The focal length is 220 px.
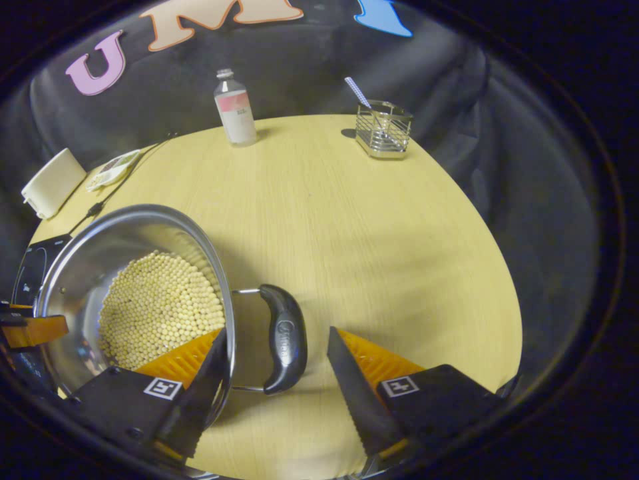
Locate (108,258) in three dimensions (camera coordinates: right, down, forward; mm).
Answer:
(-240, 23, 155)

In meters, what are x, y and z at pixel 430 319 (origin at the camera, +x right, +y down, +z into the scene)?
(0.114, 0.086, 0.179)

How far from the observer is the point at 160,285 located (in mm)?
170

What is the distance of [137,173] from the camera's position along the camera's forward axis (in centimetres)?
33.7

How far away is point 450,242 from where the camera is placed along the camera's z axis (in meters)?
0.24

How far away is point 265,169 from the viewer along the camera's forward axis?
1.045 ft

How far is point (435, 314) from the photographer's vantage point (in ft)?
0.60

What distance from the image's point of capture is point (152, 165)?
351 mm

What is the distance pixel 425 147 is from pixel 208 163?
0.66 metres

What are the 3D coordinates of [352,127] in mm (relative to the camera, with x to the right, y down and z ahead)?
(93, -305, 446)

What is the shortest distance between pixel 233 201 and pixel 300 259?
0.14 meters

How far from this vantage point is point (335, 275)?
20.7cm

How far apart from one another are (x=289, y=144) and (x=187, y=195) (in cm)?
22.1

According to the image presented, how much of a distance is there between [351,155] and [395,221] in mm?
175

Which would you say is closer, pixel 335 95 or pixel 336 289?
pixel 336 289

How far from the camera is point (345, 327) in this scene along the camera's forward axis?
0.17 meters

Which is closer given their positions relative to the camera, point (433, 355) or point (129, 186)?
point (433, 355)

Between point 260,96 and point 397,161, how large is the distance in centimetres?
39.2

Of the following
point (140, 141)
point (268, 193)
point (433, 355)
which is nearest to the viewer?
point (433, 355)

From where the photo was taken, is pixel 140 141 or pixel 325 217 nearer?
pixel 325 217

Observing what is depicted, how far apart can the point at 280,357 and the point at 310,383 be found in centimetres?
8.2

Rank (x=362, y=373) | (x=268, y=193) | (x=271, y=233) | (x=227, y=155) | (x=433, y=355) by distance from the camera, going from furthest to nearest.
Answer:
(x=227, y=155) > (x=268, y=193) > (x=271, y=233) > (x=433, y=355) > (x=362, y=373)

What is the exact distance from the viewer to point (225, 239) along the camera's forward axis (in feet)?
0.75
